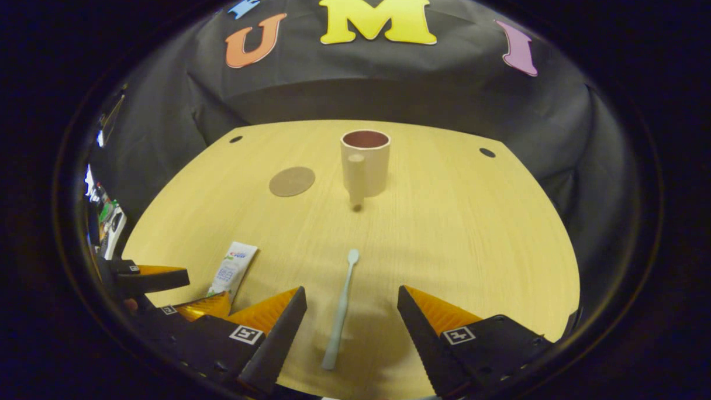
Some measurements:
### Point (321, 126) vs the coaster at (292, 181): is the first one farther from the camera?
Yes.

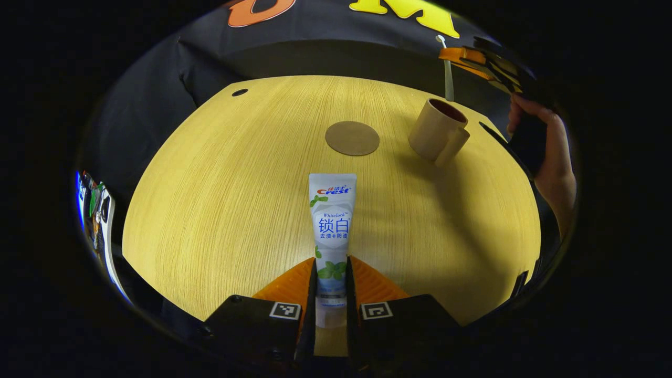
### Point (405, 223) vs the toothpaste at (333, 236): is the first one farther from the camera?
Yes.

